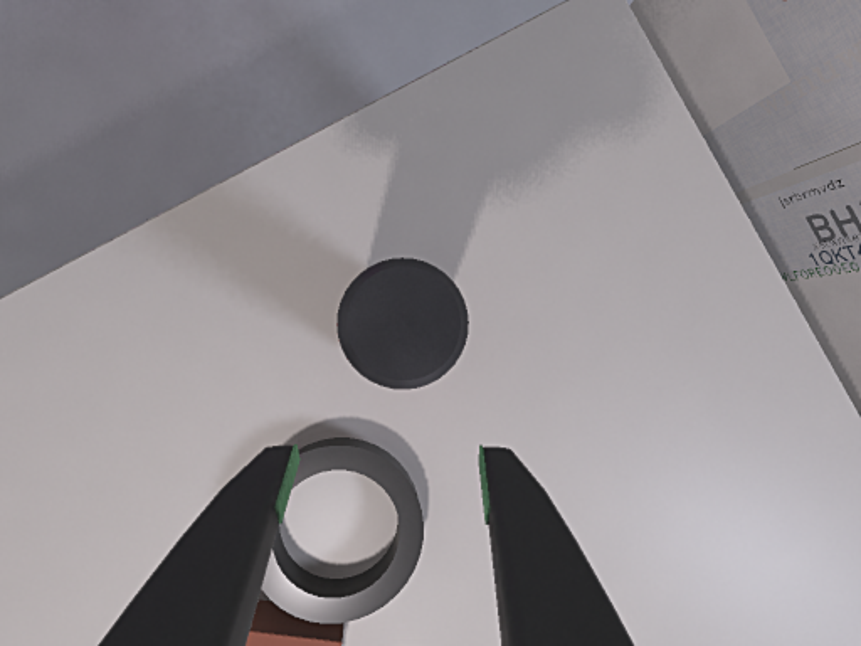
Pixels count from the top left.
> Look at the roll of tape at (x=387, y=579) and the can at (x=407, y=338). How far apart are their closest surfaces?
5 cm
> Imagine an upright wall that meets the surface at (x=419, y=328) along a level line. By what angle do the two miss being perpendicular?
0 deg
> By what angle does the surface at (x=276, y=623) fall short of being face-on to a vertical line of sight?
90 deg
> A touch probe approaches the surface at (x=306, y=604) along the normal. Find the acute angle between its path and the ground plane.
89 deg
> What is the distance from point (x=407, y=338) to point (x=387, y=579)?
18 cm
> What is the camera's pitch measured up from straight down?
7 deg
